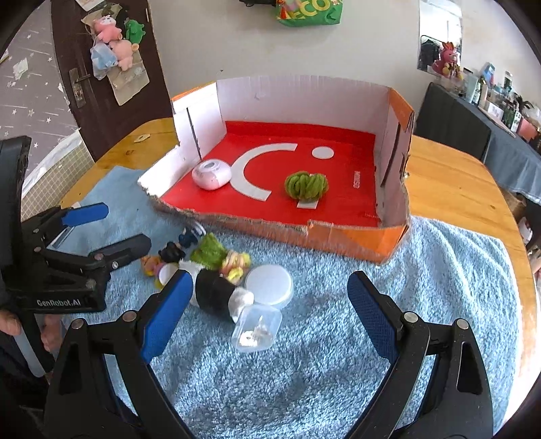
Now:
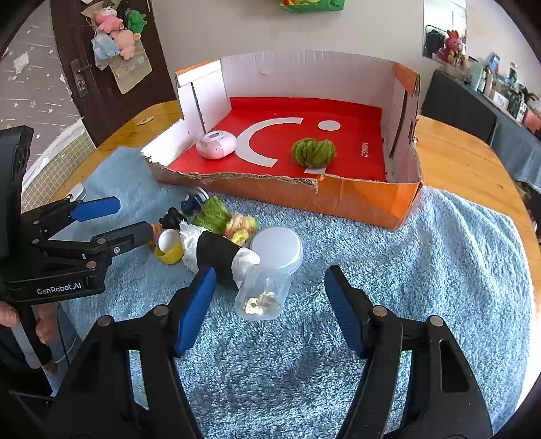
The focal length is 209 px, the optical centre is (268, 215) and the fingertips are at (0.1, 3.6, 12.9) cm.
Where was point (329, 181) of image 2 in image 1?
[319, 228]
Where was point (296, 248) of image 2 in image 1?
[287, 285]
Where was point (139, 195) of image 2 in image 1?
[137, 222]
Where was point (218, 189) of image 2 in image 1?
[213, 223]
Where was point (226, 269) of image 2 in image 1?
[222, 305]
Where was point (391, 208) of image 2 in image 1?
[377, 247]
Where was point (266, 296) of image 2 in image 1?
[260, 329]
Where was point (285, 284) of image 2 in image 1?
[276, 319]
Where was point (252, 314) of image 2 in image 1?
[247, 346]
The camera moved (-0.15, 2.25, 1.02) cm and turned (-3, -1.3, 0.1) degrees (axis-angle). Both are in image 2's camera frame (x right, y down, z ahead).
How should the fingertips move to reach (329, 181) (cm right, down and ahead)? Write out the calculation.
Same point in image 1: (319, 228)
Lens distortion: small
Corrected for the turn = (319, 228) rotated by (3, 1.3, -0.1) degrees = (324, 217)
Parallax in y = 217 − 181 = 36 px
Pixels from centre = 217 − 215 = 2 px
Depth = (focal length × move down − pixels from centre × move ahead) ÷ parallax = (209 × 2.25 − 2 × 1.02) ÷ 36 = (470.25 − 2.04) ÷ 36 = 468.21 ÷ 36 = 13.0 cm
Right of the camera = (x − centre x) × depth ÷ focal length = (329 − 268) × 13.0 ÷ 209 = 3.8 cm
Down from the camera = (y − centre y) × depth ÷ focal length = (181 − 215) × 13.0 ÷ 209 = -2.1 cm
Offset = (right, down, depth) − fingertips = (3.8, -2.1, 13.0) − (0.1, 3.6, 12.9) = (3.7, -5.7, 0.1) cm
Between the fingers? no
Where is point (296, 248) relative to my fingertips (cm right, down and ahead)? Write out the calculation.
Same point in image 1: (287, 285)
Lens distortion: too large to triangulate
Estimated depth ≈ 14.6 cm
Right of the camera = (x − centre x) × depth ÷ focal length = (296 − 268) × 14.6 ÷ 209 = 2.0 cm
Down from the camera = (y − centre y) × depth ÷ focal length = (248 − 215) × 14.6 ÷ 209 = 2.3 cm
Offset = (right, down, depth) − fingertips = (2.0, 2.3, 14.6) − (0.1, 3.6, 12.9) = (1.9, -1.3, 1.7) cm
Between the fingers? no
